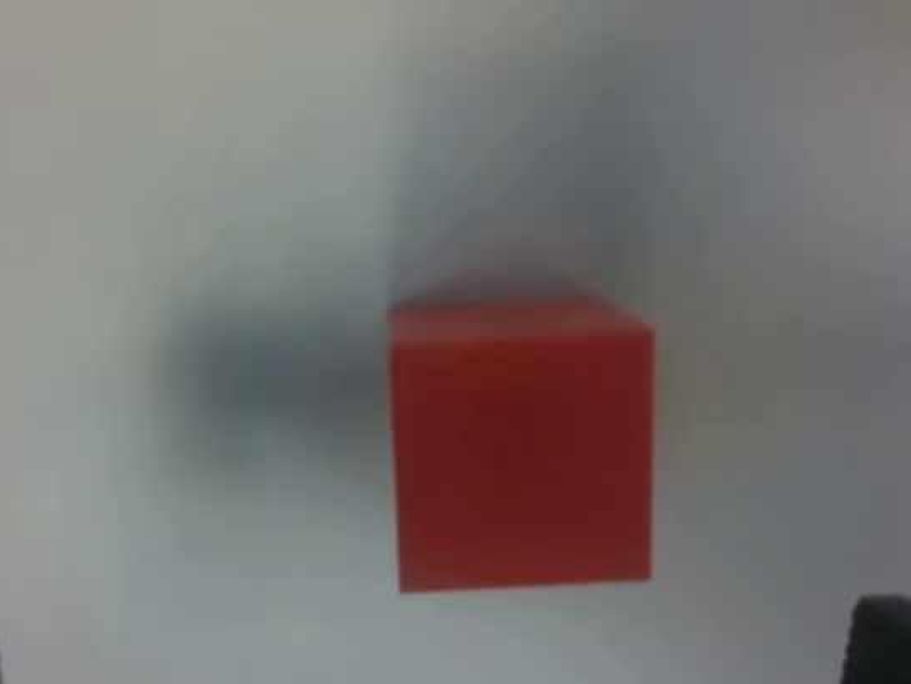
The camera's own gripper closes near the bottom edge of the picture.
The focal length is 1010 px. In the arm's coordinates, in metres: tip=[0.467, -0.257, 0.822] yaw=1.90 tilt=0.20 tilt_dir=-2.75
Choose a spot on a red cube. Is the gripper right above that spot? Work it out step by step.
Red cube: pixel (520, 395)
Going straight down, the gripper lands at: (401, 546)
Error right in the picture ≈ 0.019 m
Error up in the picture ≈ 0.025 m
Picture right, in the arm's axes = (cos(yaw), sin(yaw)) = (cos(1.90), sin(1.90)) = (-0.323, 0.946)
Picture up, in the arm's axes = (-sin(yaw), cos(yaw)) = (-0.946, -0.323)
Move = error right · picture right + error up · picture up = 0.019 · (-0.323, 0.946) + 0.025 · (-0.946, -0.323) = (-0.030, 0.010) m
New position = tip + move = (0.467, -0.257) + (-0.030, 0.010) = (0.437, -0.247) m
Length of the move = √((-0.030)² + 0.010²) = 0.032 m
Lined up (within 0.02 m)? 0.032 ≥ 0.02, so no
